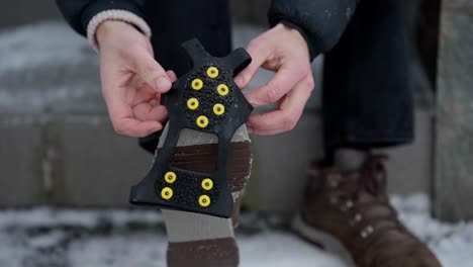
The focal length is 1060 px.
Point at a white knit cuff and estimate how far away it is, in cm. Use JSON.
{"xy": [115, 17], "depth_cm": 122.7}
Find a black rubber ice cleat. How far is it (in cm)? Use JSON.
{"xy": [206, 115], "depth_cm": 114.9}
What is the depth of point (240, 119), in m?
1.167
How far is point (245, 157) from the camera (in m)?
1.176
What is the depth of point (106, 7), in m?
1.231
